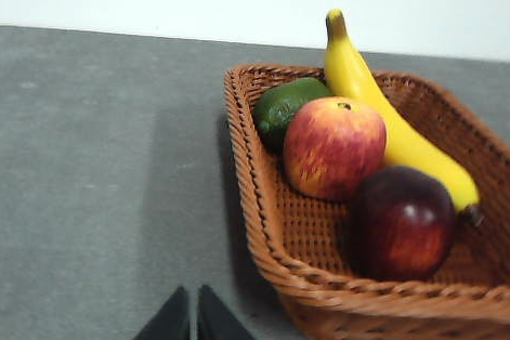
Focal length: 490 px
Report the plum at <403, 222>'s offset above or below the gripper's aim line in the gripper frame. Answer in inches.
Move 1.6 inches down.
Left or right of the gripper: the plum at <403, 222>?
From what I can see, right.
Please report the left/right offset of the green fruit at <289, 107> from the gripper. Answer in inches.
Maybe 2.9 inches to the right.
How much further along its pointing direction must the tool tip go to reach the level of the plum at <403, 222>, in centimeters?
Roughly 13.5 centimeters.
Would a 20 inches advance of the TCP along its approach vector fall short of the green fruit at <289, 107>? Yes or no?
no
